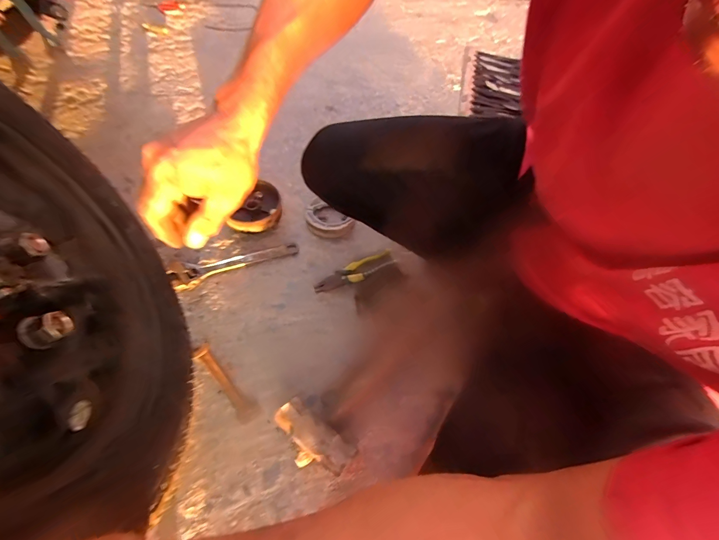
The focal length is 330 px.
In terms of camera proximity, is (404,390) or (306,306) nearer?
(404,390)

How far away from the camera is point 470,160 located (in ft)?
1.763

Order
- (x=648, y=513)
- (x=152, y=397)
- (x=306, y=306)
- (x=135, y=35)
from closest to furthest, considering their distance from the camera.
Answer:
(x=648, y=513), (x=152, y=397), (x=306, y=306), (x=135, y=35)

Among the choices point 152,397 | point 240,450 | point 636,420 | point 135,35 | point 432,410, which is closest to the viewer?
point 636,420

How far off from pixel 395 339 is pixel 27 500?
53.4 centimetres

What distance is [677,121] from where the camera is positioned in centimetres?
17.9

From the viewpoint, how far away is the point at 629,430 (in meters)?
0.279

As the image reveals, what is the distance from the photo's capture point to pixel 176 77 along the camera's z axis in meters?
1.131

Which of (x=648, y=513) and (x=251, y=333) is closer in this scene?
(x=648, y=513)

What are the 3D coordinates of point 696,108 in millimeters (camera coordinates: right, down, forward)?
(173, -83, 170)

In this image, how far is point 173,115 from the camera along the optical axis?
100.1 centimetres

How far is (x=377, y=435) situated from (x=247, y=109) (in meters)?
0.534

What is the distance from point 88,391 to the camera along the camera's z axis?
0.271 meters

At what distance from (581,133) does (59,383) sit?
43.2 cm

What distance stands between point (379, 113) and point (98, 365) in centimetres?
103.3

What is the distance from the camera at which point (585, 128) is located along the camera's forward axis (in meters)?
0.233

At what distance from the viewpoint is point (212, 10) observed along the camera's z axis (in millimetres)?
1388

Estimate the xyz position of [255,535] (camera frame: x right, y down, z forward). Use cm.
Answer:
(-6.9, 17.5, 21.9)

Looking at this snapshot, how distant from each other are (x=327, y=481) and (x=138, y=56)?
148.1 cm

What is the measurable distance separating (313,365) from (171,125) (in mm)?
847

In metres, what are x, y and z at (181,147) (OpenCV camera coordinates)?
(-0.149, -0.103, 0.277)

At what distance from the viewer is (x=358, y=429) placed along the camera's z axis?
1.899 ft

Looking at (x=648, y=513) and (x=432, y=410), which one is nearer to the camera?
(x=648, y=513)
